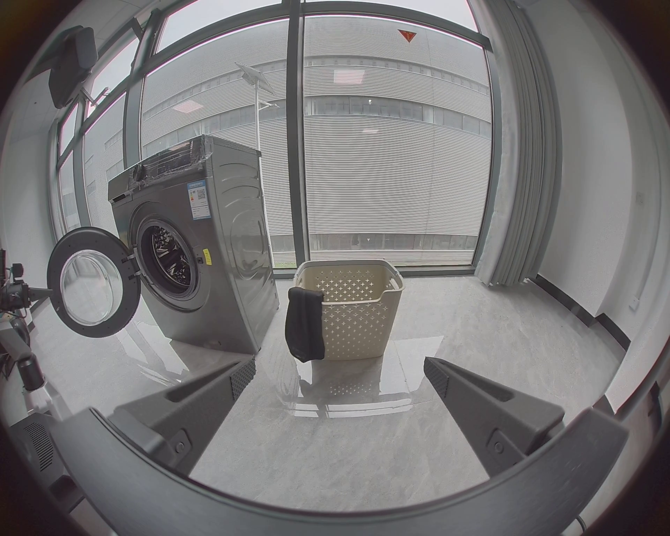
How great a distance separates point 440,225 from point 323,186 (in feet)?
3.047

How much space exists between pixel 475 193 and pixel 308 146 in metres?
1.307

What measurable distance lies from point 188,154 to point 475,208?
1.769 m

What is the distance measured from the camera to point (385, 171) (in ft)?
3.642

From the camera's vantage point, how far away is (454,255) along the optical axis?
4.535ft

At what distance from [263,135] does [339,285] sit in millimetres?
1064

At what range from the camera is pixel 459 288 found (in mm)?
1176

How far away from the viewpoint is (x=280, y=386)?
597 millimetres

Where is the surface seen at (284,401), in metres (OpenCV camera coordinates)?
(-0.184, 0.483, 0.541)

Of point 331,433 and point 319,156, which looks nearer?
point 331,433

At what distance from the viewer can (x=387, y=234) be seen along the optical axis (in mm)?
1303

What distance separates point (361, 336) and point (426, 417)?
37.7 cm

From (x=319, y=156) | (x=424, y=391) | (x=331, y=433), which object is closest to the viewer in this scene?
(x=331, y=433)

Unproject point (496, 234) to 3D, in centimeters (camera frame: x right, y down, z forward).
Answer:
(114.8, -23.4, 101.6)

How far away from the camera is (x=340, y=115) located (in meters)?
0.950

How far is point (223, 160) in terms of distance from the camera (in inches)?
18.07

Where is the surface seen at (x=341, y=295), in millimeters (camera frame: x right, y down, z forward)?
(29, 131, 841)

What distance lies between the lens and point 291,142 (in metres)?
0.895

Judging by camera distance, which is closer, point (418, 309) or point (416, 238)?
point (418, 309)

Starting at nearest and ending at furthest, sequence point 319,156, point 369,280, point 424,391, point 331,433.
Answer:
point 331,433
point 424,391
point 369,280
point 319,156

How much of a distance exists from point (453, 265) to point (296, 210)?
1359 mm

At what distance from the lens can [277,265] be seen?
4.488 ft

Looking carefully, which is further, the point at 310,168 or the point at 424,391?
the point at 310,168
